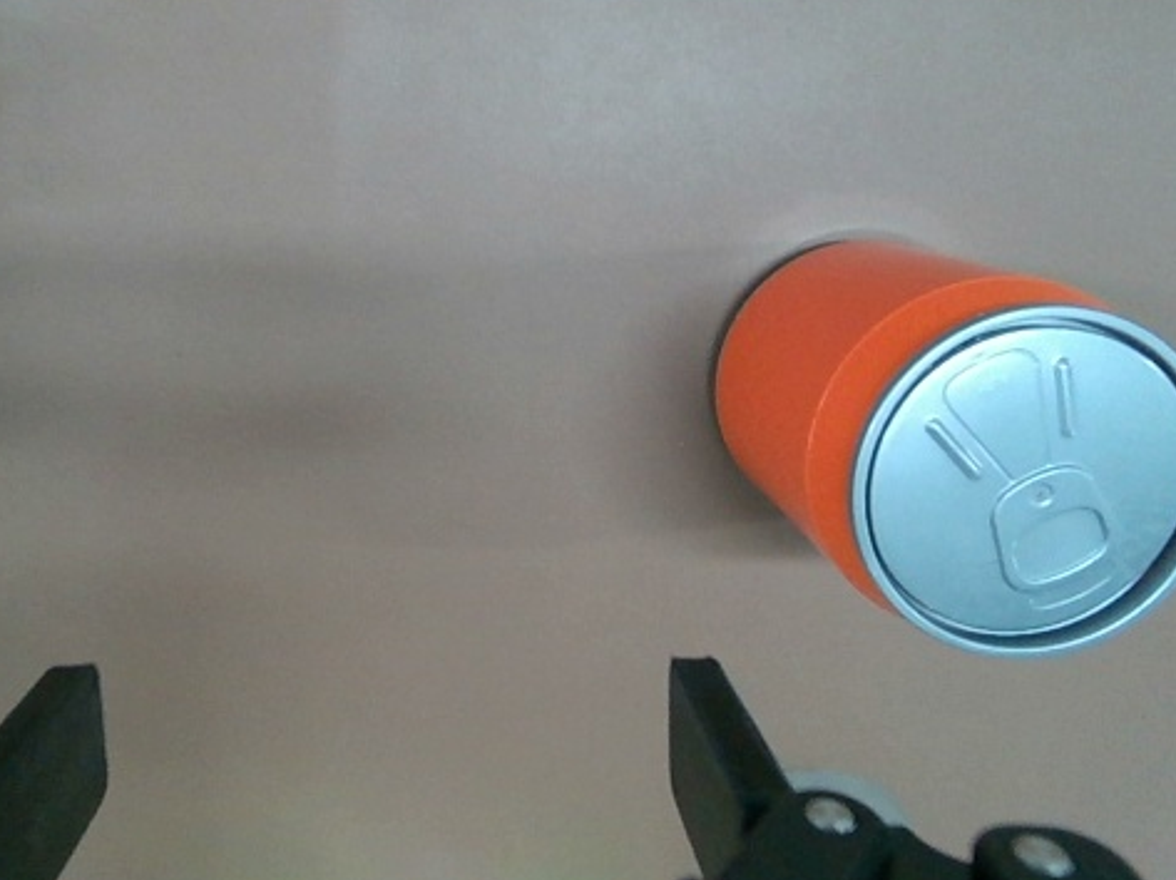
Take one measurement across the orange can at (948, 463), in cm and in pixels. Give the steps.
True span: about 16.5 cm
Edges: (871, 598), (1054, 282)
Span in pixels = sqrt((1054 - 871)^2 + (598 - 282)^2) = 365 px
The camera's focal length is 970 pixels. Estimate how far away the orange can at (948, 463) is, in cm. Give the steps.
Depth = focal length * true span / span in pixels = 970 * 16.5 / 365 = 43.8 cm
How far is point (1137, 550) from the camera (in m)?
0.438
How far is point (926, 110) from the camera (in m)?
0.593
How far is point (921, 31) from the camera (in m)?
0.583
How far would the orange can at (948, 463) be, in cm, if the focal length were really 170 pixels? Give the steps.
Depth = focal length * true span / span in pixels = 170 * 16.5 / 365 = 7.7 cm
